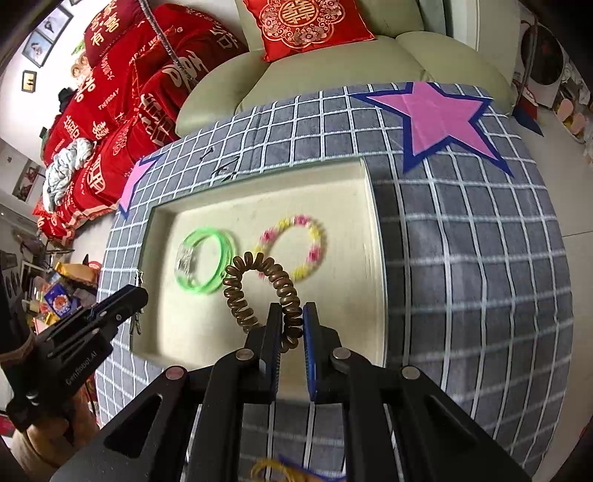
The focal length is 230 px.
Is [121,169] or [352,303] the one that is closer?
[352,303]

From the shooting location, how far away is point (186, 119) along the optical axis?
0.553 m

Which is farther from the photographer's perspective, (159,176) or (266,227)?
(159,176)

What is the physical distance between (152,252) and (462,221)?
0.377m

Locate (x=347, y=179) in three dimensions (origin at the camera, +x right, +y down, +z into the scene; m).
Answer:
(0.059, -0.077, 0.223)

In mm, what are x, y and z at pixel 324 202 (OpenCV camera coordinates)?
(35, -52, 227)

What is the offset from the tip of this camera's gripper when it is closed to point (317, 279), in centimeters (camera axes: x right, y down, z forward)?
(2.3, -1.3, 7.6)

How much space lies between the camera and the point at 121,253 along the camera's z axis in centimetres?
34.0

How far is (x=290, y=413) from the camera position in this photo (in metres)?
0.175

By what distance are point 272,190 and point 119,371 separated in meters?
0.382

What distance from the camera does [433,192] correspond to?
0.192 m

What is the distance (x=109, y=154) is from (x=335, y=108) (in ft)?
4.098

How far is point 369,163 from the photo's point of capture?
22.6 cm

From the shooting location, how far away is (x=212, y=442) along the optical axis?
0.037 metres

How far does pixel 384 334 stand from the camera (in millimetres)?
147

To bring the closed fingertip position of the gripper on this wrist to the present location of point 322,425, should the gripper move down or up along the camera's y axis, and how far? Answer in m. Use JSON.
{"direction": "down", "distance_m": 0.120}

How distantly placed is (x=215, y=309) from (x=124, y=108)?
1.660 m

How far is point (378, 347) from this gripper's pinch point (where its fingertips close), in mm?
92

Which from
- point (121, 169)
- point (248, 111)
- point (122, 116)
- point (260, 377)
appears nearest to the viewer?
point (260, 377)

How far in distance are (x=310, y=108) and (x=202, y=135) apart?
0.677 ft

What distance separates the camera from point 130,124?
801 mm

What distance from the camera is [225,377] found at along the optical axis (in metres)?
0.061

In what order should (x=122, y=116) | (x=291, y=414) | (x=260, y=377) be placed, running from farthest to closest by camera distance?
(x=122, y=116), (x=291, y=414), (x=260, y=377)

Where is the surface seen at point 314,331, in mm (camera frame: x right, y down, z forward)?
(10, 32, 88)

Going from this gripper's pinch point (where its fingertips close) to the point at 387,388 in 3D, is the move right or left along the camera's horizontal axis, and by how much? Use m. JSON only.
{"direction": "right", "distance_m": 0.030}

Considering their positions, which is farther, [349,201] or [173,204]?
[173,204]

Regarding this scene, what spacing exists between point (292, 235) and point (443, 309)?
0.159 metres
